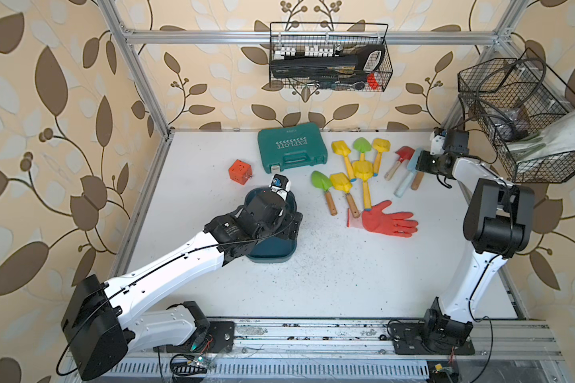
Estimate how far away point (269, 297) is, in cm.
82.3
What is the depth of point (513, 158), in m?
0.694
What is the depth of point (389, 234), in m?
0.925
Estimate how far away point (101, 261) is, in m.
0.859
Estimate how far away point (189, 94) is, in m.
1.134
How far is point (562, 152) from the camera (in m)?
0.608
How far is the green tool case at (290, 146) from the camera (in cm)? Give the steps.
Physical size: about 25.0 cm
Endpoints: (259, 151), (322, 141)
Size in pixels = sqrt((322 - 259)^2 + (151 - 141)^2) = 64 px
Focal length: about 290 px
Distance = focal length * physical size / size in pixels = 290 * 25.0 / 64 = 113.3 cm
